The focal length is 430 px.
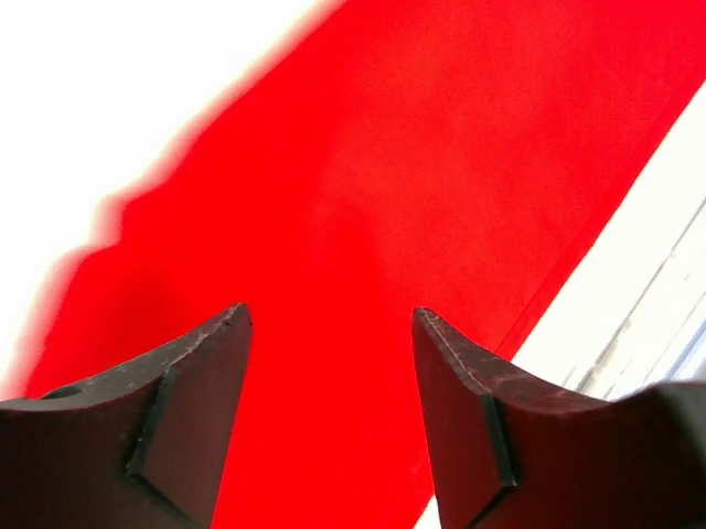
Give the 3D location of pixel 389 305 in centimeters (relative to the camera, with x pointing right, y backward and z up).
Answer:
(2.7, -25.5, -2.2)

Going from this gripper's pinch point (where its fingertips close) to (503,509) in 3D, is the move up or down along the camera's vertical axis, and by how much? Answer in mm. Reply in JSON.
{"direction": "down", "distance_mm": 23}

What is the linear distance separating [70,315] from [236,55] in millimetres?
151

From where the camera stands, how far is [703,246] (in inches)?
12.96

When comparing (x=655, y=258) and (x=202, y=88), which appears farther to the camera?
(x=655, y=258)

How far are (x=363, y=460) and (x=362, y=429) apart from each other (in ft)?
0.075

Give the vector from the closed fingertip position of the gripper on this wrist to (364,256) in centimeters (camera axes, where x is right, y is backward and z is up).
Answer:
(1.6, -9.4, 2.4)

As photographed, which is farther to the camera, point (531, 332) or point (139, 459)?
point (531, 332)

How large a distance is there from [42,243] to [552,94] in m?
0.284

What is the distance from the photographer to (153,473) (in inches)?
3.13

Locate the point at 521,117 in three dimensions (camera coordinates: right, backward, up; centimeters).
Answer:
(10.2, -24.9, 8.8)

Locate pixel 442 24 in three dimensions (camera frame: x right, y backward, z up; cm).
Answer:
(5.1, -22.3, 12.7)

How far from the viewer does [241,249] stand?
224mm

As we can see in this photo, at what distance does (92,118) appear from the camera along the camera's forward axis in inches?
7.71

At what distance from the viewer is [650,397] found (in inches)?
1.53

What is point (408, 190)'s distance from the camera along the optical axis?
0.790 ft

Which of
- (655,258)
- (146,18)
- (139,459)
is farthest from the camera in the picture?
(655,258)

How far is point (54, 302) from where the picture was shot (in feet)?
0.693

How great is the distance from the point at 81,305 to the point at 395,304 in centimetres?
16.6

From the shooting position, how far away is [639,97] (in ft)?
0.887

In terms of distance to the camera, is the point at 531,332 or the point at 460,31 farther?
the point at 531,332

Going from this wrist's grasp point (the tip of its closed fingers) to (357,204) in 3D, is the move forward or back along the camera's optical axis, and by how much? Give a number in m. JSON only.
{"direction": "forward", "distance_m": 0.085}

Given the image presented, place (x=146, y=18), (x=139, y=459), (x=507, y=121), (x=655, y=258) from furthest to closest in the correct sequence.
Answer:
(x=655, y=258) → (x=507, y=121) → (x=146, y=18) → (x=139, y=459)

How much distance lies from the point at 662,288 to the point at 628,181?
10.0cm

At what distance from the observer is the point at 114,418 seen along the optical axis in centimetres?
6.6

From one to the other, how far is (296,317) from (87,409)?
0.180 metres

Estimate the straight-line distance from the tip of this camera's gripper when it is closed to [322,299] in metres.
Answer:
0.093
